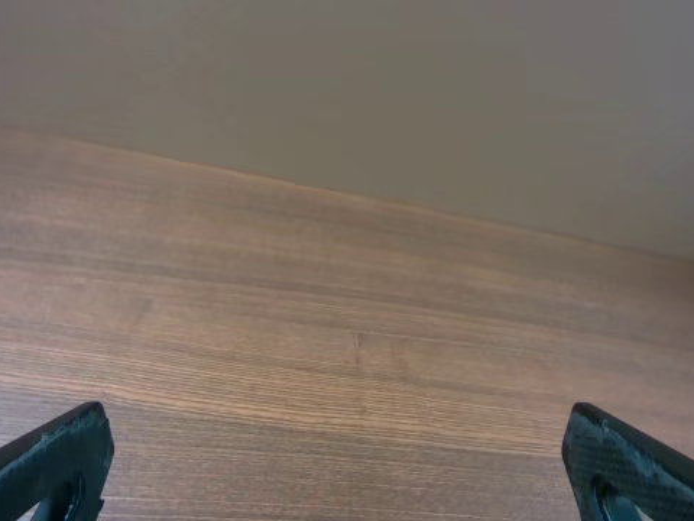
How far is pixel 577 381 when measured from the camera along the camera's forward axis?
0.397 m

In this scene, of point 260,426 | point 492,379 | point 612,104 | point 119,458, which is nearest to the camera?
point 119,458

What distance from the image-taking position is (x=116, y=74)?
20.61 inches

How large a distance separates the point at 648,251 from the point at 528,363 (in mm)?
423

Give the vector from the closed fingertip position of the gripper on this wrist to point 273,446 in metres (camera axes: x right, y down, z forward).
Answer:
(-0.041, 0.076, 0.180)

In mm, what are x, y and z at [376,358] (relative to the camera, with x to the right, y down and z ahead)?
(23, 75, 361)

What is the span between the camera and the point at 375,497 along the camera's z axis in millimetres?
263

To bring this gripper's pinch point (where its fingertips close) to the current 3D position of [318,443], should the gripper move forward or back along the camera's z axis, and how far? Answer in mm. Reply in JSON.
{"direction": "forward", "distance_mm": 189}

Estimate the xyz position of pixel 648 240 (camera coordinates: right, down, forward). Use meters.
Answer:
(0.438, -0.028, 0.681)

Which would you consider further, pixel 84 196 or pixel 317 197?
pixel 317 197

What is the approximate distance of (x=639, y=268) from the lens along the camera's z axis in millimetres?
636

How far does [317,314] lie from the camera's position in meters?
0.389

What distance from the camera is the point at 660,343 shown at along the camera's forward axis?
48.0cm

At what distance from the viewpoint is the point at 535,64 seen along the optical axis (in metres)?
0.537

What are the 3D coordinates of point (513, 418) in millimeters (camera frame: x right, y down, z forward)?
(121, 115, 341)

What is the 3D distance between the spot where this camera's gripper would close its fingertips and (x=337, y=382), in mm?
241

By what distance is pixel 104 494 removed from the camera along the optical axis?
22.9 centimetres

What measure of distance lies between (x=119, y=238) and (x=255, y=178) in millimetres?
207

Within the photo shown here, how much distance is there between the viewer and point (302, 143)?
22.73 inches

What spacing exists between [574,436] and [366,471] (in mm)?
207

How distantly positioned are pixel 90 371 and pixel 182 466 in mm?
91

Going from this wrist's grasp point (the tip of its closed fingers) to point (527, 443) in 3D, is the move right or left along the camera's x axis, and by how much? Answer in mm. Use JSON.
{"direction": "right", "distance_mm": 126}

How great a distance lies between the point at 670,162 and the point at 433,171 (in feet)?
1.029

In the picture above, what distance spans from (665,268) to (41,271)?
2.449ft

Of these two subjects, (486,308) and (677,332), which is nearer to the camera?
(486,308)

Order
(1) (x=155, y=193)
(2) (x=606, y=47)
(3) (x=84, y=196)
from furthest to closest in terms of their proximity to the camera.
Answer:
(2) (x=606, y=47), (1) (x=155, y=193), (3) (x=84, y=196)

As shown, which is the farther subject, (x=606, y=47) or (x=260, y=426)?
(x=606, y=47)
